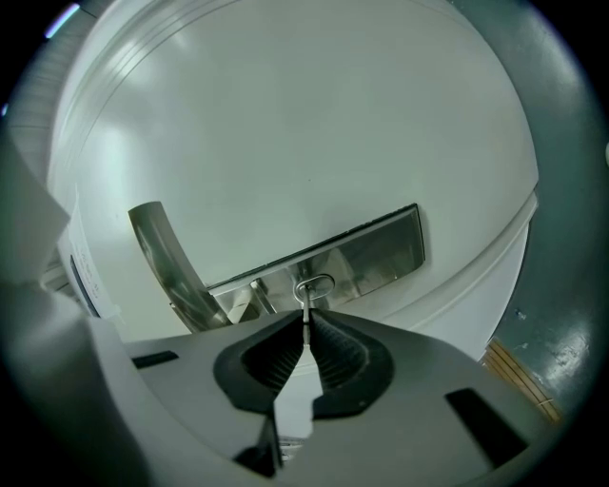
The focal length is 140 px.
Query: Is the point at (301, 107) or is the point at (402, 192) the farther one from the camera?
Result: The point at (402, 192).
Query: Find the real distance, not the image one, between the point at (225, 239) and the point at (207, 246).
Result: 0.028 meters.
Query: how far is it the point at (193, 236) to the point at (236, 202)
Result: 0.072 meters.
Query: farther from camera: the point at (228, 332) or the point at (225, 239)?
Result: The point at (225, 239).
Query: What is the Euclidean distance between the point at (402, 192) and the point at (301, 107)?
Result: 0.145 meters.
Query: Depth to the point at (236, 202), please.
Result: 0.142 meters.
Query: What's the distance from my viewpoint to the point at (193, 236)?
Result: 0.149 meters.
